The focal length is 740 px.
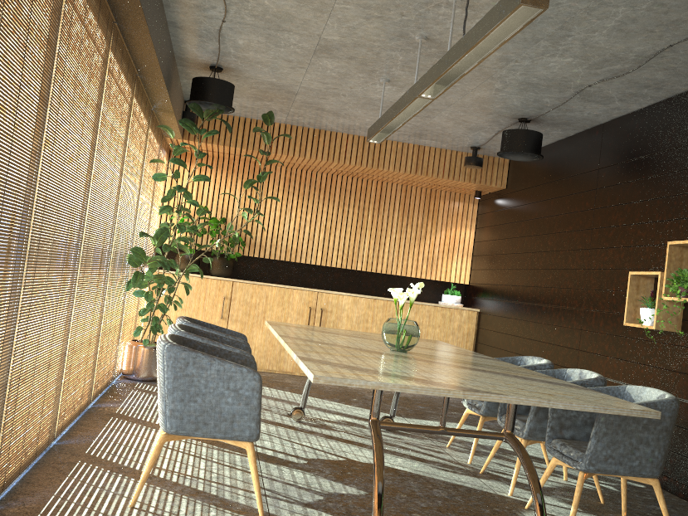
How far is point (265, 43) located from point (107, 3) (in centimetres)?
203

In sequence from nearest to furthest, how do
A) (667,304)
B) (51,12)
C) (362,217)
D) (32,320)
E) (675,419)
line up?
(51,12)
(32,320)
(675,419)
(667,304)
(362,217)

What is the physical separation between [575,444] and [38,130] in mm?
3820

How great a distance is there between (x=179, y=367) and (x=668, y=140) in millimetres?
5029

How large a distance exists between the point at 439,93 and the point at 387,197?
19.9 feet

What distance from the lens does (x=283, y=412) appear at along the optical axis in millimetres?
7572

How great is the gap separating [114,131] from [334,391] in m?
4.85

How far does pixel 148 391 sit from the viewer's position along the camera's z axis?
25.5ft

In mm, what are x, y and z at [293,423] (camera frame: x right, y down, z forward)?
(-486, 1587, 7070)

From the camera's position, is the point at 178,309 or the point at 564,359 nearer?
the point at 564,359

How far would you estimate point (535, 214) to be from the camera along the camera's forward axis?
954 centimetres

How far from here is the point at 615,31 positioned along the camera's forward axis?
5461 millimetres

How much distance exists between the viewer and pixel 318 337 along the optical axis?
5997 mm

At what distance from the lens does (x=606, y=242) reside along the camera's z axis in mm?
7684

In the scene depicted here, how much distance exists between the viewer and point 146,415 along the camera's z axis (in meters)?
6.60

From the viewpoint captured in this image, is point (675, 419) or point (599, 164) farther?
point (599, 164)

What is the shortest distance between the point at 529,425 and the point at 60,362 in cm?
338

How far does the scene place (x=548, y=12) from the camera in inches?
208

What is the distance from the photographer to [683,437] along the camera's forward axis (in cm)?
606

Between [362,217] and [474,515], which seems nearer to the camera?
[474,515]

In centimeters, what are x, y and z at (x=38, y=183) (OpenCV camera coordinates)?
(-161, -39, 386)

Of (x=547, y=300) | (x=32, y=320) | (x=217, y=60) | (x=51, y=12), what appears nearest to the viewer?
(x=51, y=12)

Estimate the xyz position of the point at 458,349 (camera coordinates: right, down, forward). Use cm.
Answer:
(103, 82, 663)
